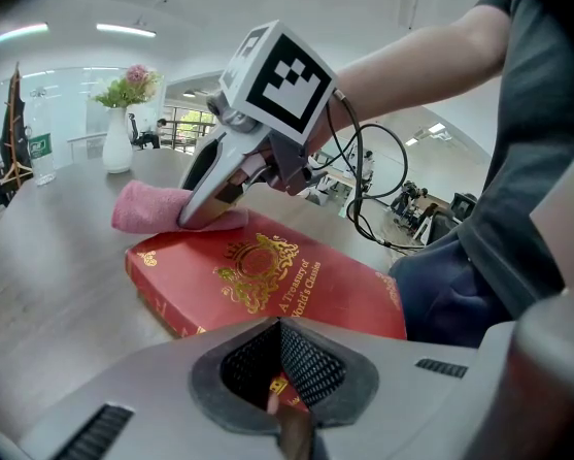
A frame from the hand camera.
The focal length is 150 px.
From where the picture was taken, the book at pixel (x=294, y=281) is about 15 centimeters away.
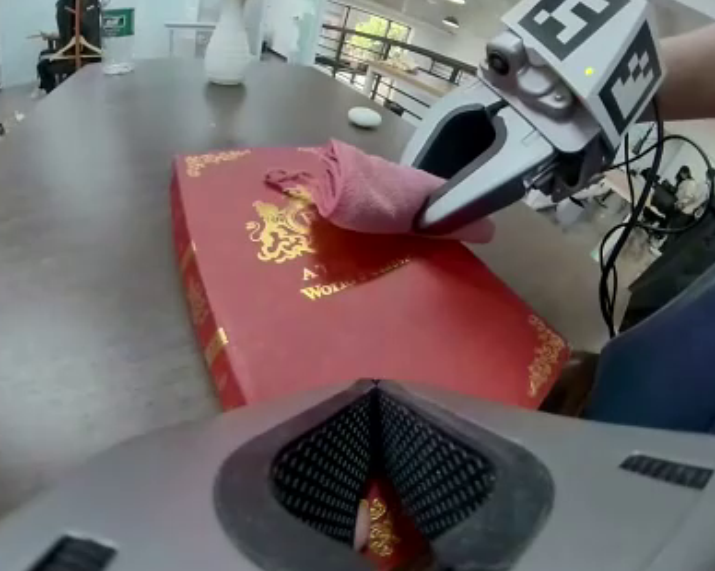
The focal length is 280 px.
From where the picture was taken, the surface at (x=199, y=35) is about 249 centimeters away.
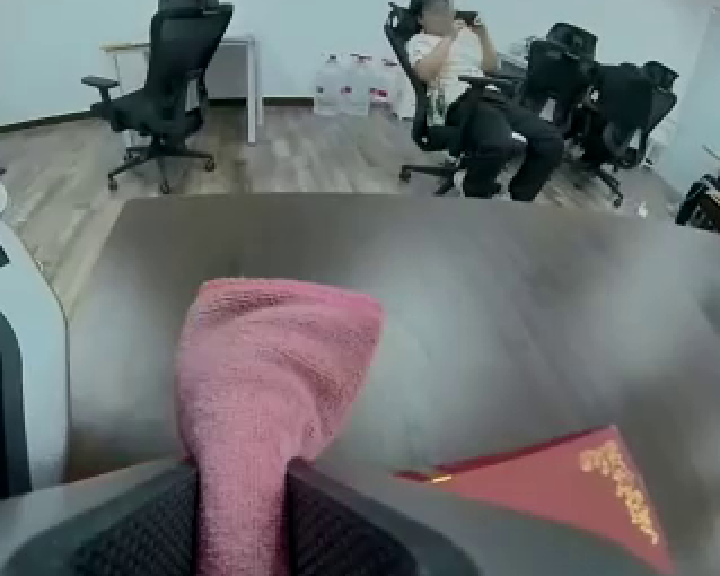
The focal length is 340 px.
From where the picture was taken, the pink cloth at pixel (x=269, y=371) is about 10 centimeters away.
